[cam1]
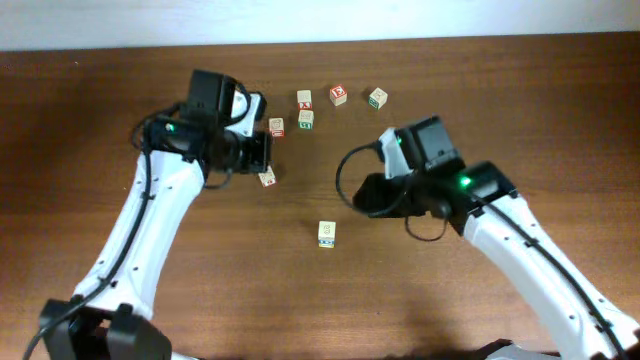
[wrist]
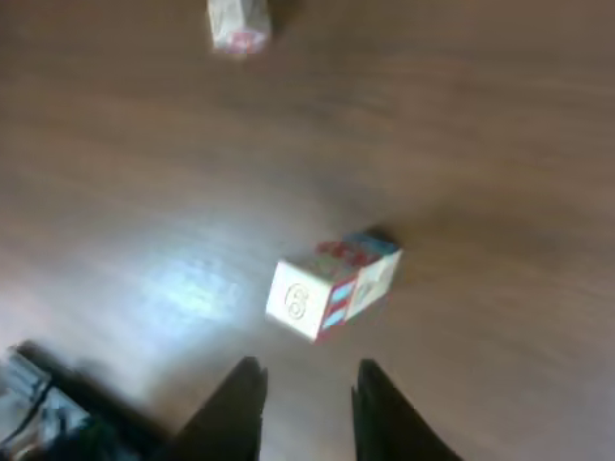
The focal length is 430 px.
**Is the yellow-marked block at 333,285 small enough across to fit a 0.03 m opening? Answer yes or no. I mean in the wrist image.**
no

